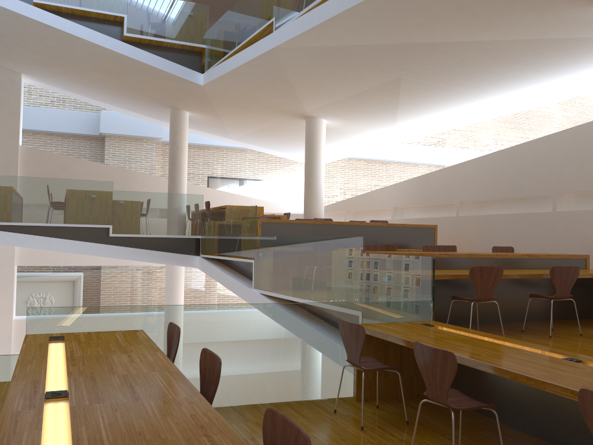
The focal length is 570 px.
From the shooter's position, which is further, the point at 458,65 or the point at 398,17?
the point at 458,65

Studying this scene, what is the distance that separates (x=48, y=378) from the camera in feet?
9.06

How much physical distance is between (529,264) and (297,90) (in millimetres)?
5104

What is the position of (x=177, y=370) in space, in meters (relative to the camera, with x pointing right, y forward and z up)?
(-0.59, 2.89, -0.74)

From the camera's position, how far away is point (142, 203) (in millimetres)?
10312

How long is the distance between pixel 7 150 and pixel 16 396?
495 inches

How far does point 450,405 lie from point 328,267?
350 cm

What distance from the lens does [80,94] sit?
1429 centimetres

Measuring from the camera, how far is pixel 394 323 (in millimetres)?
4686

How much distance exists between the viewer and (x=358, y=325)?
12.9 ft

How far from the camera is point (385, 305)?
4776 mm

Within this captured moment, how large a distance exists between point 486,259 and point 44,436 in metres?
5.47

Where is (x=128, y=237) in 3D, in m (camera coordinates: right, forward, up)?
(-3.05, 10.47, -0.28)

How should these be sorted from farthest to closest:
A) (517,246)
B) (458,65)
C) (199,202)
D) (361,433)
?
1. (199,202)
2. (517,246)
3. (458,65)
4. (361,433)

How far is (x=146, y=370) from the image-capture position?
288 cm

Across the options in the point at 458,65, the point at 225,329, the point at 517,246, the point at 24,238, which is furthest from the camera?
the point at 24,238

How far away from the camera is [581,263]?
23.2 feet

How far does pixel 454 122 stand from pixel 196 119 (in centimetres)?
630

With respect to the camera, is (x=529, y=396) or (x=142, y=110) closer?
(x=529, y=396)

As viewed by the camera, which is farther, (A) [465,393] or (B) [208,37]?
(B) [208,37]

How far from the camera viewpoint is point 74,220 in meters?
9.87

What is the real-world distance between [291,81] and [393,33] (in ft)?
9.34

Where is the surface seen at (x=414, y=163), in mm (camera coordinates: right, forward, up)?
(2446, 11885, 1216)
